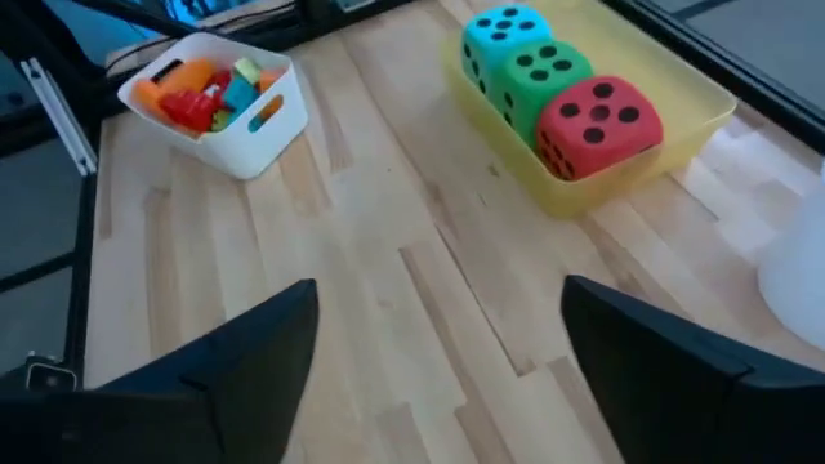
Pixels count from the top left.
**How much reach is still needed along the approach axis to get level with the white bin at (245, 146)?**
about 0.36 m

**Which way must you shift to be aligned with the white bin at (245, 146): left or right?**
left

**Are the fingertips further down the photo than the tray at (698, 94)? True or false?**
true

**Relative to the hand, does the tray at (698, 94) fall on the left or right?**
right

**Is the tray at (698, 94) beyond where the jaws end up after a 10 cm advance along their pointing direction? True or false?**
true

